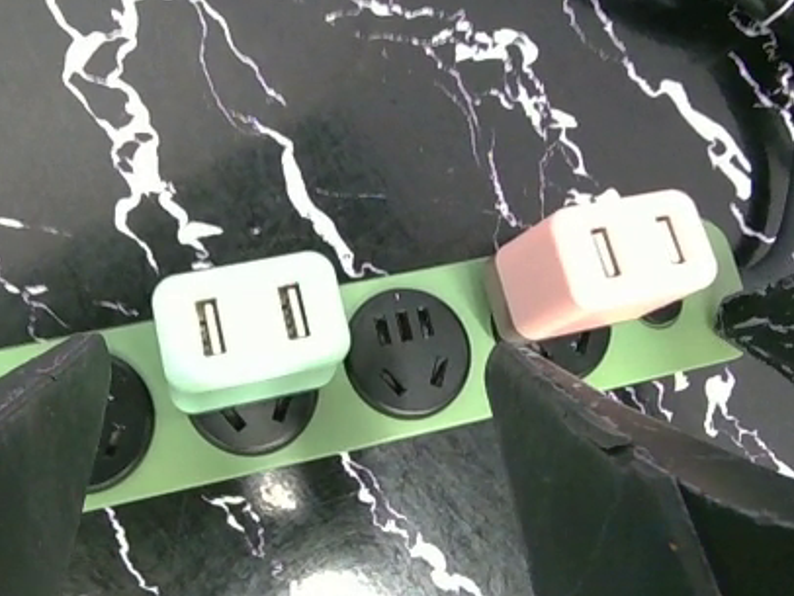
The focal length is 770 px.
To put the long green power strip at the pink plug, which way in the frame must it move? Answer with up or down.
up
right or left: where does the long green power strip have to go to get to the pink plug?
right
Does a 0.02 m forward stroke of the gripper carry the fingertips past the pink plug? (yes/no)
no
